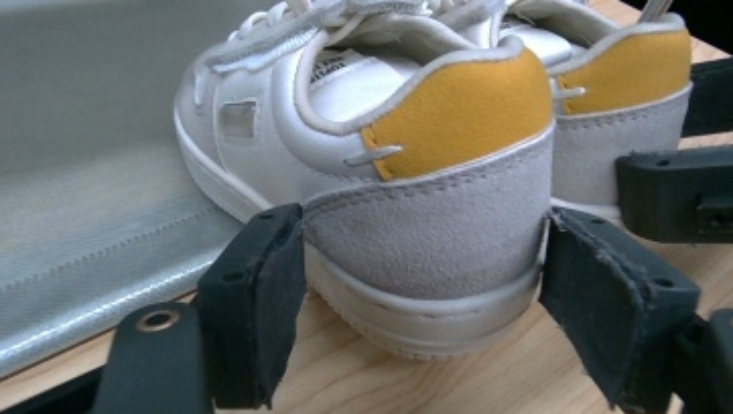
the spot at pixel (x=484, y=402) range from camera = 12.6 centimetres
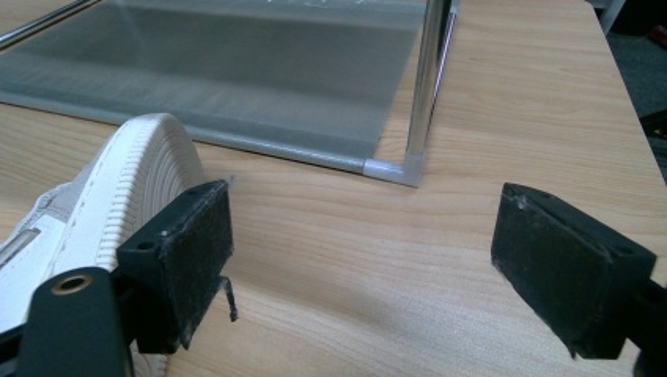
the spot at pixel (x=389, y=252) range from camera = 18.3 centimetres
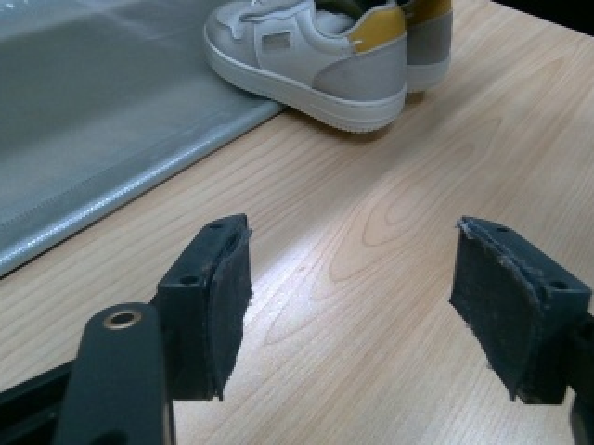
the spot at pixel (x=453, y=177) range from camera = 25.6 centimetres
